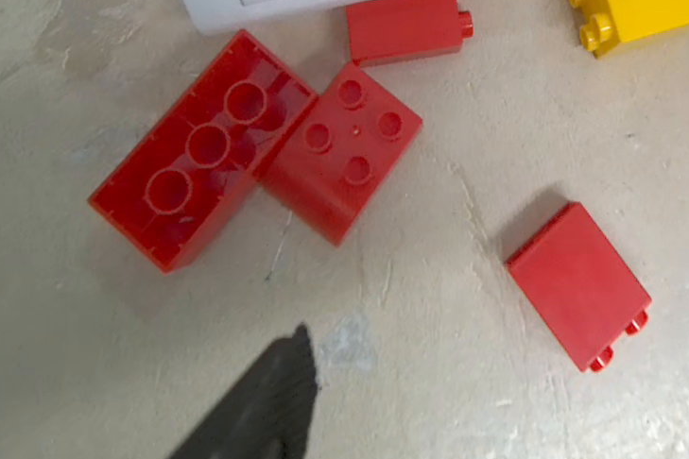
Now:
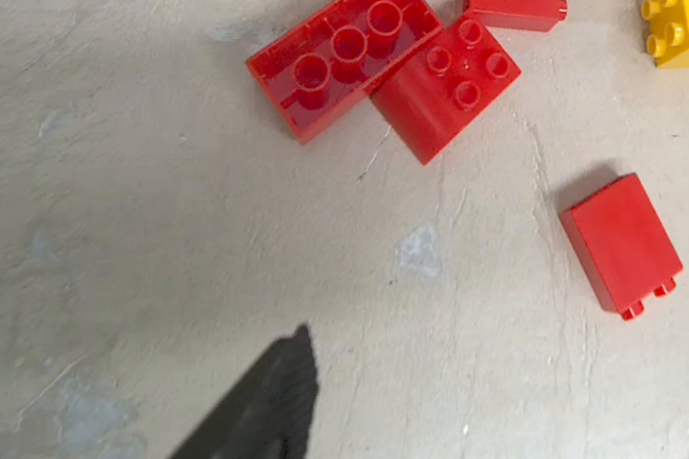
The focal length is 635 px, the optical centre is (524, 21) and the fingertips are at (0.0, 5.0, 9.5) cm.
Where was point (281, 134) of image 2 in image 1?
[154, 265]
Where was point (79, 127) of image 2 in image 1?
out of view
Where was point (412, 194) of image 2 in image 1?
[329, 282]
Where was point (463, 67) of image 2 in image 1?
[348, 137]
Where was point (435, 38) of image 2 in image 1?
[309, 110]
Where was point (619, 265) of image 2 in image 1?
[575, 315]
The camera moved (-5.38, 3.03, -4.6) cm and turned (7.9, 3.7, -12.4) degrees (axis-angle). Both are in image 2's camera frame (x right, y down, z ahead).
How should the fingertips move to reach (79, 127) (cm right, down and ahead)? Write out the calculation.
In image 1: out of view, so can't triangulate
Depth ~ 21.7 cm
Right of the camera ~ -15.2 cm
Down from the camera ~ 3.4 cm
From the fingertips = (right, down, depth) - fingertips = (-15.2, 3.4, 21.7) - (0.0, 5.0, 9.5) = (-15.2, -1.6, 12.2) cm
Between the fingers? no
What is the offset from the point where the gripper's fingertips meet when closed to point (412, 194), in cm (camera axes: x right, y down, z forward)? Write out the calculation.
In image 1: (329, 282)
Lens distortion: small
With the camera's turn undone = (329, 282) rotated by (-7.9, -3.7, 12.4) degrees = (202, 340)
Shift in x = 202 - 412 = -210 px
Pixels from centre = 202 - 524 = -322 px
Depth = (focal length * move right - pixels from centre * move ahead) / shift = (635 * (-5.38) - (-322) * (-4.6)) / (-210) = (-3416.3 - 1481.2) / (-210) = -4897.5 / (-210) = 23.3 cm
Right of the camera ~ -4.1 cm
Down from the camera ~ 5.9 cm
From the fingertips = (right, down, depth) - fingertips = (-4.1, 5.9, 23.3) - (0.0, 5.0, 9.5) = (-4.1, 0.9, 13.8) cm
Between the fingers? no
